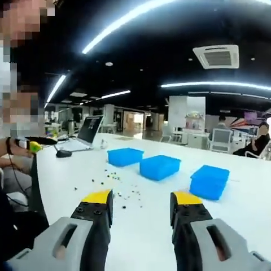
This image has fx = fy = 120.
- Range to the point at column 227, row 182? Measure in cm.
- 34.9 centimetres, roughly.
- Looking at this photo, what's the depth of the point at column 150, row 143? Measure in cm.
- Close to 119.7 centimetres.
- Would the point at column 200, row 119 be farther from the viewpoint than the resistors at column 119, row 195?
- yes
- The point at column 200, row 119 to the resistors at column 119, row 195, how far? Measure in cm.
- Straight line: 406.1 centimetres.
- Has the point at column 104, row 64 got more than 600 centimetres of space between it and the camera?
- no
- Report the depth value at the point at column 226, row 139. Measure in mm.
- I'd say 2047 millimetres.
